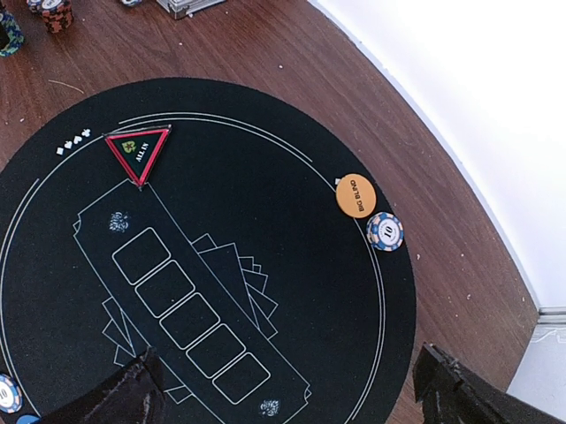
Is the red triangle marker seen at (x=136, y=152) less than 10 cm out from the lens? Nope.
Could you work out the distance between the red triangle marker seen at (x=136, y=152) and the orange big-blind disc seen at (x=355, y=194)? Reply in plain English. My estimate is 22.6 cm.
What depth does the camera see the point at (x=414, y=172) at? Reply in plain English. Around 36.1 cm.
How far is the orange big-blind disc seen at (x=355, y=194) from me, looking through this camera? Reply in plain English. Somewhere near 31.5 cm.
